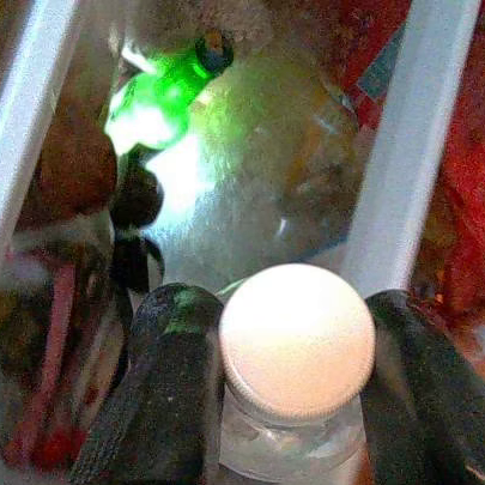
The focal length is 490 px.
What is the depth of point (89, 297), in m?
0.435
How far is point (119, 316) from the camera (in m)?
0.453
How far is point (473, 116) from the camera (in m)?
0.317
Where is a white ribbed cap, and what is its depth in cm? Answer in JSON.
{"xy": [296, 326], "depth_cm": 8.6}
